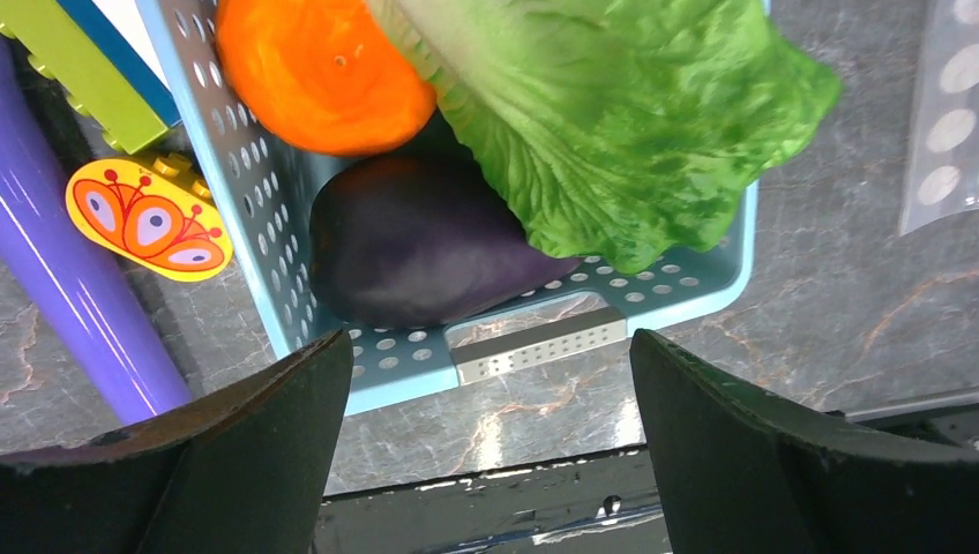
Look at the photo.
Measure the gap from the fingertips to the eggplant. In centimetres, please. Around 6.2cm.
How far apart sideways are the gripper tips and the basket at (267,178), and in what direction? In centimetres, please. 9.3cm to the left.
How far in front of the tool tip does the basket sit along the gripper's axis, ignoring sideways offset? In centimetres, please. Around 8.3cm.
